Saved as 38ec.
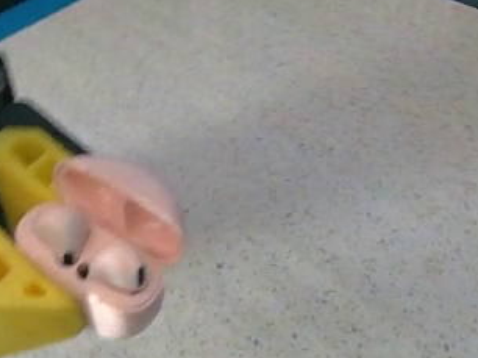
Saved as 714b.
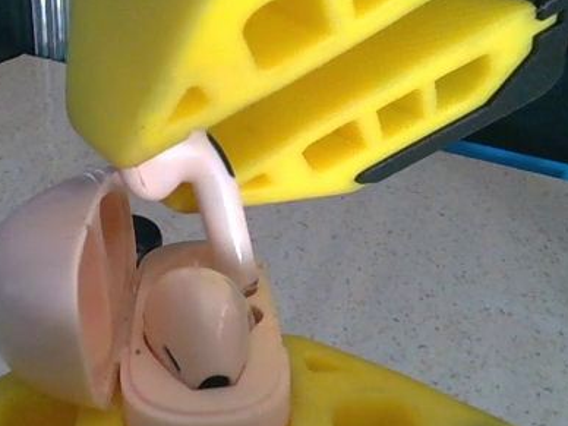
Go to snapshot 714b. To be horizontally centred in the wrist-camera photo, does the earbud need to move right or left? Right
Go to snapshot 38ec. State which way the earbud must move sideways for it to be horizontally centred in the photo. Right
